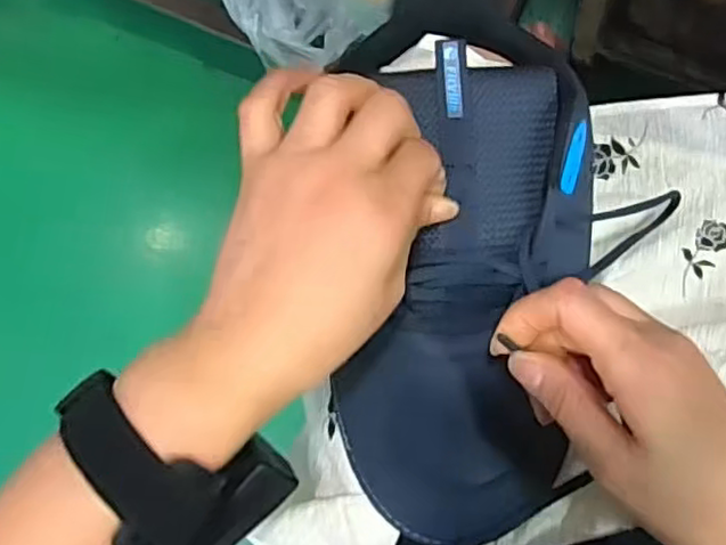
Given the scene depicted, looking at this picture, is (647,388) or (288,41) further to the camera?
(288,41)

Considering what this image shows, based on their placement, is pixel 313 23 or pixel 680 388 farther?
pixel 313 23

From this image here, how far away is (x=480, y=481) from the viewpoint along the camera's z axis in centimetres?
36.0

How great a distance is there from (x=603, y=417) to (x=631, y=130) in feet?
0.693

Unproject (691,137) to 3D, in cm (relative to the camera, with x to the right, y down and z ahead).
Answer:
(18.9, -7.7, 39.7)

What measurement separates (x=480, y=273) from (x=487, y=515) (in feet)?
0.372

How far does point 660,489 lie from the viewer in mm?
256

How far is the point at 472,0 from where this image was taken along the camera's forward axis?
0.364 m

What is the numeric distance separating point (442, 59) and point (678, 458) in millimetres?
202

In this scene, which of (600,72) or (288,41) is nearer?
(288,41)

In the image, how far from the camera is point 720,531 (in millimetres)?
254

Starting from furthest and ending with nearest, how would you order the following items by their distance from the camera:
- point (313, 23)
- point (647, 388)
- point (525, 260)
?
point (313, 23)
point (525, 260)
point (647, 388)

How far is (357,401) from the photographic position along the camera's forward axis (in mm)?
398

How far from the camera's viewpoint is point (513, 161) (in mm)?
350

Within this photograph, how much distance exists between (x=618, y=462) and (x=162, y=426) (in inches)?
6.37

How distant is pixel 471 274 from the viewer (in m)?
0.353

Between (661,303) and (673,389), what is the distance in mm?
165

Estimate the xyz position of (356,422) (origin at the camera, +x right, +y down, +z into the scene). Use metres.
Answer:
(-0.001, 0.075, 0.399)

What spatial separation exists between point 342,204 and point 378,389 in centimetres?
12.2

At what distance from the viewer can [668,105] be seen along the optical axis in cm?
40.6

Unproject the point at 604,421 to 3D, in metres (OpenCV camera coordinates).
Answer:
(0.090, 0.055, 0.274)

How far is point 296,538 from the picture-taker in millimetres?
412

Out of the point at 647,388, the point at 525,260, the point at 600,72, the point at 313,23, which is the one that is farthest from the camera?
the point at 600,72
